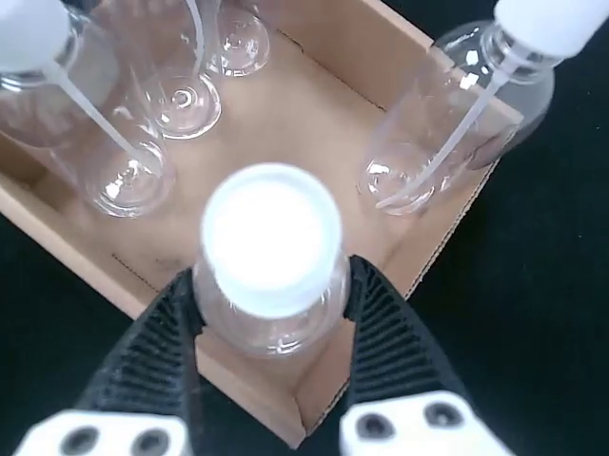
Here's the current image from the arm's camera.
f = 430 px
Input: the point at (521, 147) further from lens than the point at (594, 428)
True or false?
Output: True.
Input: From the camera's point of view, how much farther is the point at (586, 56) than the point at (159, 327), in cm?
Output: 13.3
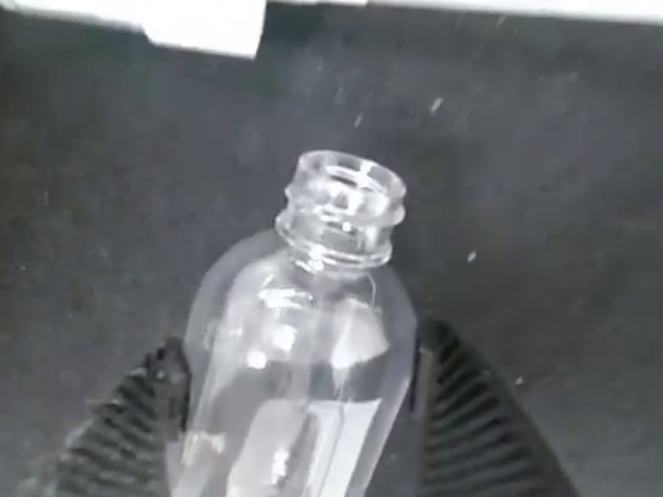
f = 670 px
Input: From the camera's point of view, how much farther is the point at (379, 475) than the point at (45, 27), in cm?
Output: 4.2
